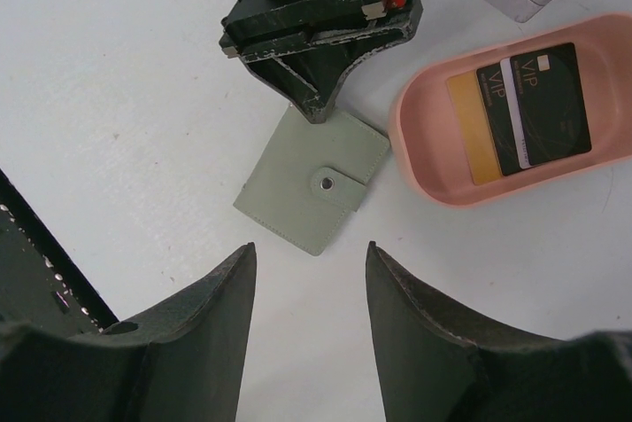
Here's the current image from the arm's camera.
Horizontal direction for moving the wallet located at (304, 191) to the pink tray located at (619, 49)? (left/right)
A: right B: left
A
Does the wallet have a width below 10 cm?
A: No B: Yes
B
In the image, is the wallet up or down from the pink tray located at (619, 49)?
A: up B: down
B
